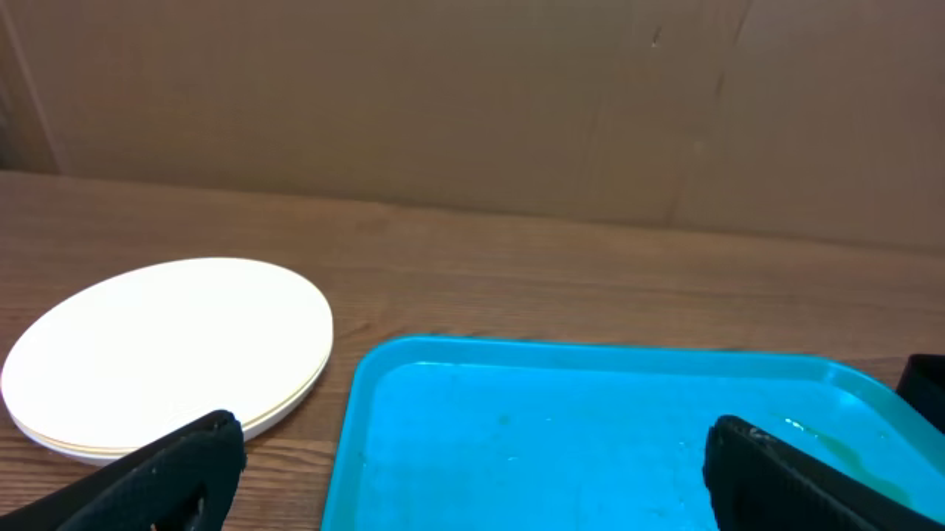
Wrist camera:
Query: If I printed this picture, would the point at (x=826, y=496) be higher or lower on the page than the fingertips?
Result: The point at (x=826, y=496) is lower in the picture.
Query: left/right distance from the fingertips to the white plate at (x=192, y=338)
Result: Around 20.2 cm left.
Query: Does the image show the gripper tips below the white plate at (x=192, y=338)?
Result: Yes.
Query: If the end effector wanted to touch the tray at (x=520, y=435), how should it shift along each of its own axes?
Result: Shift 3.0 cm right, 16.2 cm down and 15.9 cm forward.
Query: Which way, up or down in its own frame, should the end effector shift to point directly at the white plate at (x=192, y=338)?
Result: Move the gripper down.
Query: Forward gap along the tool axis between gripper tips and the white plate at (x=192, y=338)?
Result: The white plate at (x=192, y=338): 21.3 cm.
